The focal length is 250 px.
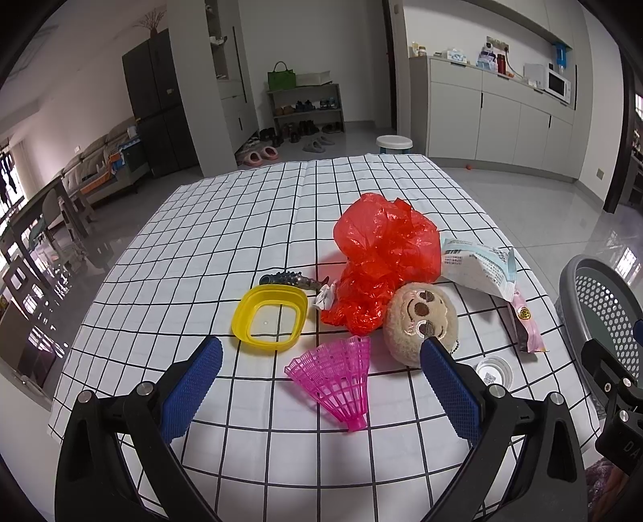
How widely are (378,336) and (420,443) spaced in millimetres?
105

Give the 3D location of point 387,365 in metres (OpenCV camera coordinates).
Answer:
(0.056, 0.082, 0.194)

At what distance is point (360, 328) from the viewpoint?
17.3 cm

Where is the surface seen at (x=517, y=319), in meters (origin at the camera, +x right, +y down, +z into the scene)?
(0.191, 0.049, 0.182)

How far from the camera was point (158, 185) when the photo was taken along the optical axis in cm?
214.1

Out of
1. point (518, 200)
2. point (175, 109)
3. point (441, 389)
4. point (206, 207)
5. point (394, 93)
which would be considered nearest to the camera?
point (441, 389)

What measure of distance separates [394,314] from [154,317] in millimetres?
279

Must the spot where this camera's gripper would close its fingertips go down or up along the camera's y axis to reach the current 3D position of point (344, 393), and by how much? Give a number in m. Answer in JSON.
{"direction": "down", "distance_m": 0.057}

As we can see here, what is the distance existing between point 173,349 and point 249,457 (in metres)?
0.143

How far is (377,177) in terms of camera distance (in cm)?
46.0

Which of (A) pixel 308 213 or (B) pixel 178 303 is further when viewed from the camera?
(A) pixel 308 213

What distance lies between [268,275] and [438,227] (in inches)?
9.52

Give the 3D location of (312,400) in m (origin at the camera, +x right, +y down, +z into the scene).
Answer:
(-0.008, 0.106, 0.178)

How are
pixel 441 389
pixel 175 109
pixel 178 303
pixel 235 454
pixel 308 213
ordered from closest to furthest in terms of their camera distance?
pixel 441 389 < pixel 235 454 < pixel 178 303 < pixel 308 213 < pixel 175 109

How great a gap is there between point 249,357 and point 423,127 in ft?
5.778

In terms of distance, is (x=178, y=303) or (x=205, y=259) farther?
(x=205, y=259)

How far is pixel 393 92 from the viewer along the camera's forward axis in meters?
2.266

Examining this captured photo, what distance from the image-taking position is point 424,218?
0.712 feet

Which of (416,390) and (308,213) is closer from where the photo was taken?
(416,390)

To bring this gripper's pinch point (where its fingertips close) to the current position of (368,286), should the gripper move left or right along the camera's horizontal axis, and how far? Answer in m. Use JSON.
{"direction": "right", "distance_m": 0.036}

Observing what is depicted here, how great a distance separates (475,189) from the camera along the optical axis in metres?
1.298

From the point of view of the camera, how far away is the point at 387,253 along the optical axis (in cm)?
20.8

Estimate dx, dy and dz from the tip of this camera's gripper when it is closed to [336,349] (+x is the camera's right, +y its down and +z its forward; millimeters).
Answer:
(10, 23, 40)

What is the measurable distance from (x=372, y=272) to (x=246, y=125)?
2574 millimetres

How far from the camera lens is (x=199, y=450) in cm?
14.4

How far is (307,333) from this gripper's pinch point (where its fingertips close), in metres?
0.101

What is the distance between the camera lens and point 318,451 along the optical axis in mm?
146
